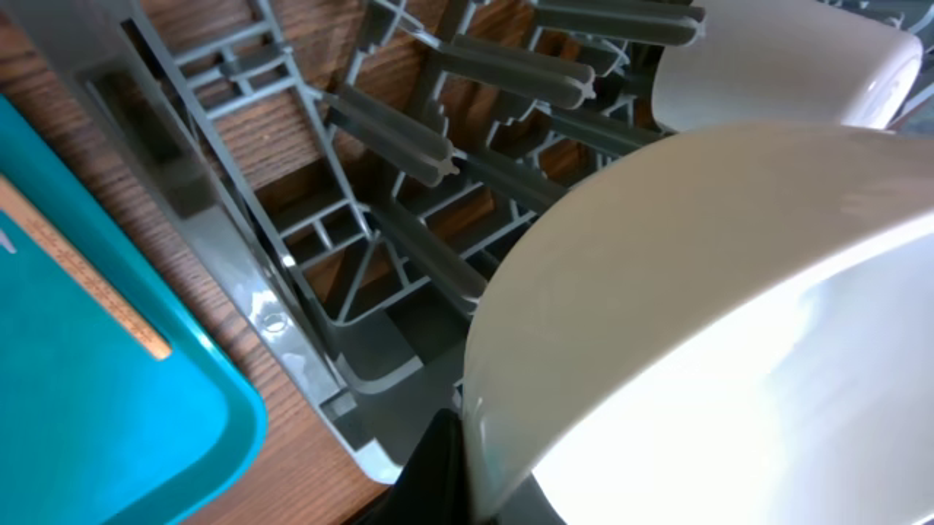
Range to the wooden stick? approximately 6.7 inches
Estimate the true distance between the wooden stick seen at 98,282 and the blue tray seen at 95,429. approximately 3.0 inches
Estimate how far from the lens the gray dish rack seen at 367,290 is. approximately 9.5 inches
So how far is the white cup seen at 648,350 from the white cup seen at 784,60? approximately 7.9 inches
